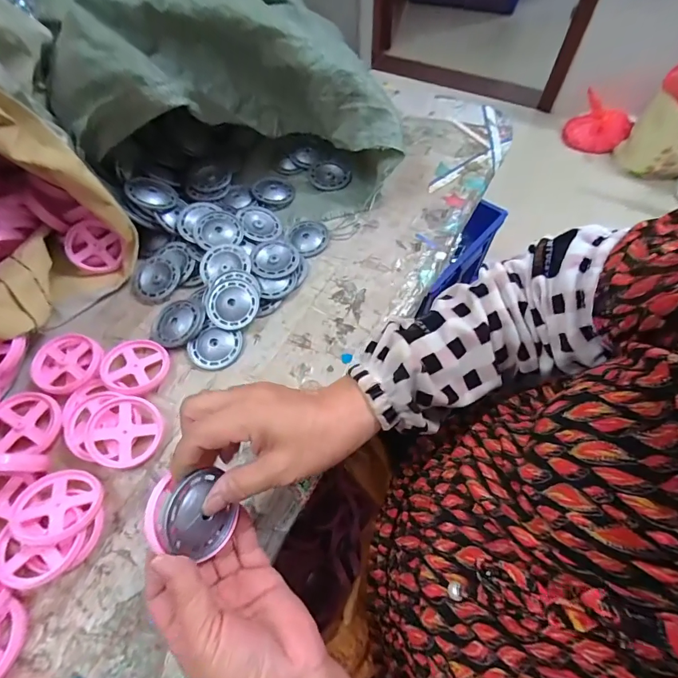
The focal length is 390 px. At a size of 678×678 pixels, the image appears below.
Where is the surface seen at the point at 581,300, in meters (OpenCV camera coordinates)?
(0.169, -0.027, 0.273)

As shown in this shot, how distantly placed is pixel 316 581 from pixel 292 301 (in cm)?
44.6

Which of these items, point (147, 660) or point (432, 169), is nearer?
point (147, 660)

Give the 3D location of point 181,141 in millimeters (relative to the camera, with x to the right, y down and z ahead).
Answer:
(-230, -289, 568)

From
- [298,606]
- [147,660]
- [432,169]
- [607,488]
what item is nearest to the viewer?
[607,488]

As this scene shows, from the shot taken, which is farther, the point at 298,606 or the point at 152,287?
the point at 152,287

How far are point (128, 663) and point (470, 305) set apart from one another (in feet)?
1.245

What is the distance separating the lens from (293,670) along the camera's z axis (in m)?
0.224

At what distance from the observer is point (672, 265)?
0.669 feet

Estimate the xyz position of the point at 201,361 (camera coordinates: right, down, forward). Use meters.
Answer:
(-0.147, 0.024, 0.416)

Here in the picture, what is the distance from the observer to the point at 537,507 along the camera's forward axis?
0.664ft

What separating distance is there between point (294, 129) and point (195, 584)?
0.543 metres

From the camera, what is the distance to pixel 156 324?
0.441 metres

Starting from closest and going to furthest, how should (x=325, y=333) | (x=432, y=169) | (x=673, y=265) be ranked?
(x=673, y=265), (x=325, y=333), (x=432, y=169)

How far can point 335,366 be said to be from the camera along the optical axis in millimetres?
408

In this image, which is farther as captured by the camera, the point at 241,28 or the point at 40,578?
the point at 241,28

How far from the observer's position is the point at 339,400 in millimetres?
270

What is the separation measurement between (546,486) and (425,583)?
10.7 centimetres

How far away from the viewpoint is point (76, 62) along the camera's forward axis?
453mm

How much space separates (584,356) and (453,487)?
135 millimetres

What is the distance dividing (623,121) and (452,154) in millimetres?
1937

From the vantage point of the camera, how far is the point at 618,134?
187.4cm

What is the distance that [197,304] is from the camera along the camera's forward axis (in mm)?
440
